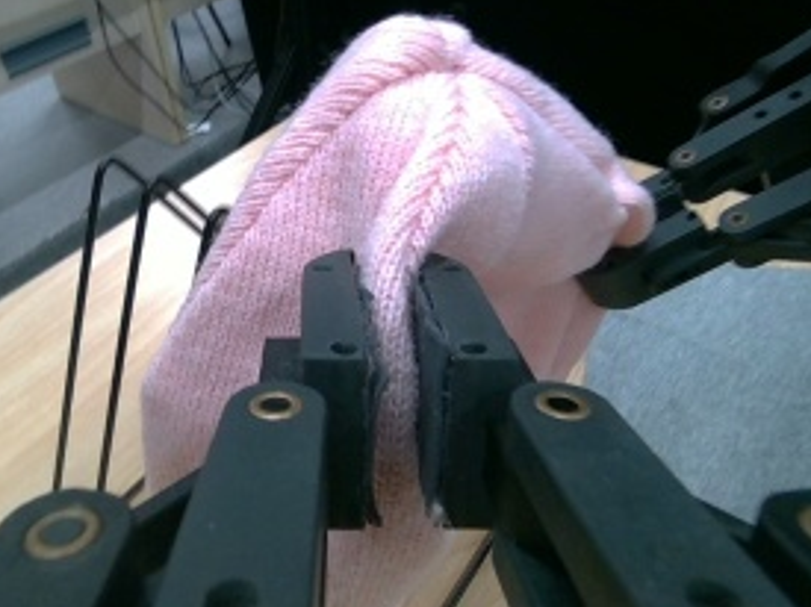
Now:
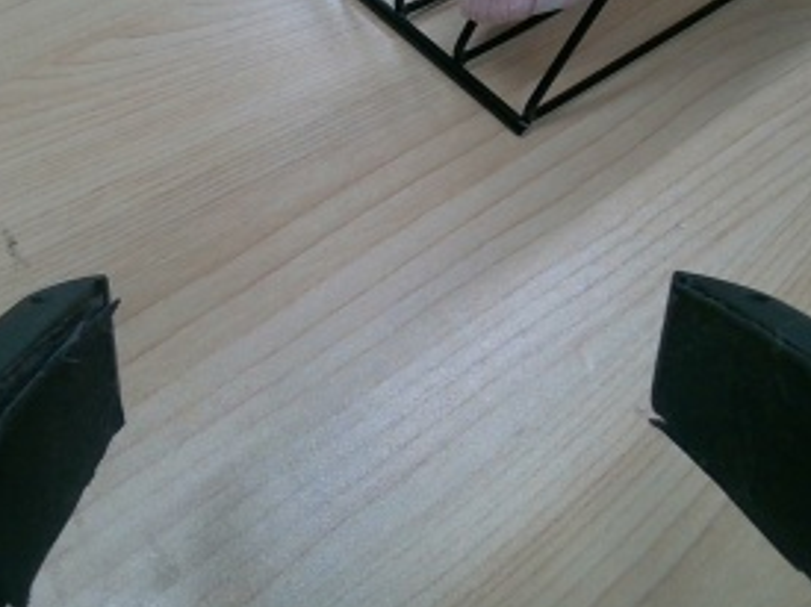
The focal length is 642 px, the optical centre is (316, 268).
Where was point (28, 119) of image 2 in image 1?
out of view
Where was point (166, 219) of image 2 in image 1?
out of view
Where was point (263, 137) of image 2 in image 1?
out of view
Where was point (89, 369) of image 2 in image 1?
on the gripper
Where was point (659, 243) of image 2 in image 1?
out of view
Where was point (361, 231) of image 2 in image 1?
out of view
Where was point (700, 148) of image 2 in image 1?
out of view
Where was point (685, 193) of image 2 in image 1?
out of view
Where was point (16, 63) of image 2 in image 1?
out of view
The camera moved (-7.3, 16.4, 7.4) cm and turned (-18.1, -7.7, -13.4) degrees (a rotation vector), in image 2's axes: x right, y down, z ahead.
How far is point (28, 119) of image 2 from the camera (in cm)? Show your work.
Same point in image 1: out of view, so can't triangulate
Depth by eye ≈ 20.7 cm
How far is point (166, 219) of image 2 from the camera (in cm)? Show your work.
Same point in image 1: out of view, so can't triangulate
Depth by eye ≈ 18.6 cm
